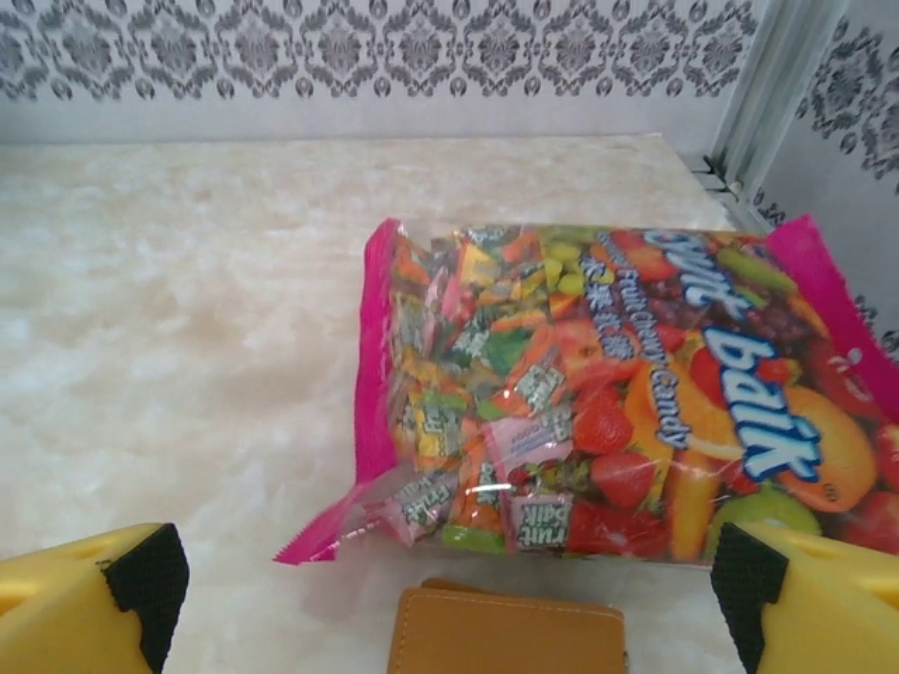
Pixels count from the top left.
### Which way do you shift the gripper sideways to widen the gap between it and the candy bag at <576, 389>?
Left.

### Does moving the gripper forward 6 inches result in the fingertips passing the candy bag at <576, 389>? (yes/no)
Yes.

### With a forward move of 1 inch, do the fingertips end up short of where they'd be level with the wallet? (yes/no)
Yes.

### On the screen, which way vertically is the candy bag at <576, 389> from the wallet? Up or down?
Up.

